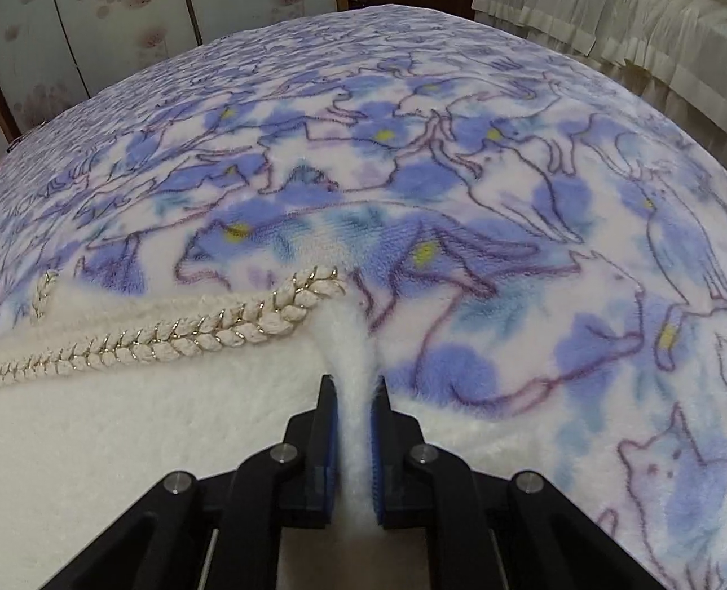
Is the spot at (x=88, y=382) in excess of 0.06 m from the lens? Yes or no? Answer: yes
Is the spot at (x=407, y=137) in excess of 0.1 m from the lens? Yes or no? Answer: yes
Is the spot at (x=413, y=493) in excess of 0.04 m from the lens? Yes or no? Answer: yes
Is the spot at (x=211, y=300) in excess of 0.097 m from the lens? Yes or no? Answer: yes
